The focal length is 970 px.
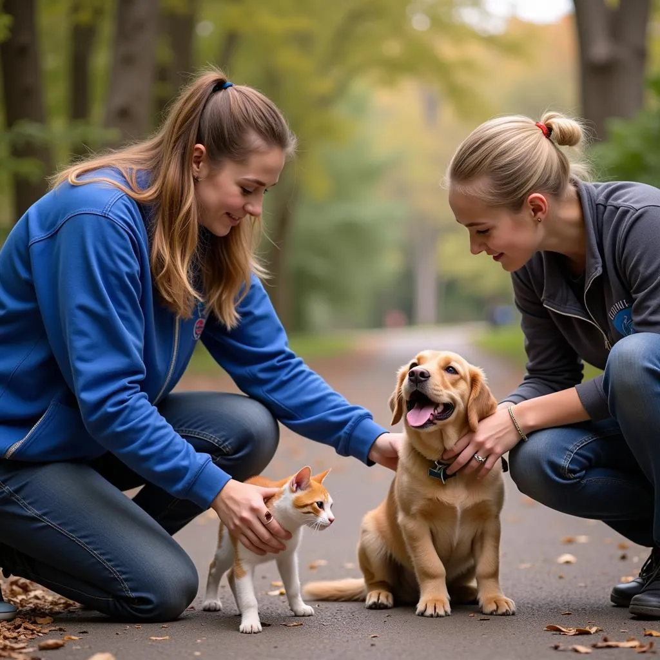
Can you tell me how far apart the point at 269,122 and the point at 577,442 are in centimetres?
174

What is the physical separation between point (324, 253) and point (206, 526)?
936 inches

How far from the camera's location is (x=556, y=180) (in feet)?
12.6

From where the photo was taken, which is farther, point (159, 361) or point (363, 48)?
point (363, 48)

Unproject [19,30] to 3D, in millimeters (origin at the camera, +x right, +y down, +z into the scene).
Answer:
(-3336, -3218, 10453)

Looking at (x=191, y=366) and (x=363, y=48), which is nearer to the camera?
(x=191, y=366)

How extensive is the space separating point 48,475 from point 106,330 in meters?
0.60

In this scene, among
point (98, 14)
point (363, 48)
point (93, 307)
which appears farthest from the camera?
point (363, 48)

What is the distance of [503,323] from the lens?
39.3 meters

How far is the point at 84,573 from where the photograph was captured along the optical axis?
3.60m

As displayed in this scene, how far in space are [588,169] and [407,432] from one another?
55.5 inches

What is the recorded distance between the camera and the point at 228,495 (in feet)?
11.3

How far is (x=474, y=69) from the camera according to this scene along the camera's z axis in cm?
1970

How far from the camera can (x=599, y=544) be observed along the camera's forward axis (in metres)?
5.39

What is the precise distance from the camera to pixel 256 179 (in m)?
3.78

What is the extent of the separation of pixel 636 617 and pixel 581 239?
57.3 inches

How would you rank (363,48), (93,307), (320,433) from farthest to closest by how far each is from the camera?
(363,48), (320,433), (93,307)

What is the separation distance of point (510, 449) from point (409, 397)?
1.49 ft

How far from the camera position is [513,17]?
20.2 m

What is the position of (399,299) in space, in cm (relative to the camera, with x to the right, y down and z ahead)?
(433, -191, 6081)

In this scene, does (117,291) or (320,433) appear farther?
(320,433)

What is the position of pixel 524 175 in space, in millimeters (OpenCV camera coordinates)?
(748, -594, 3742)

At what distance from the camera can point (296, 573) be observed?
3801mm
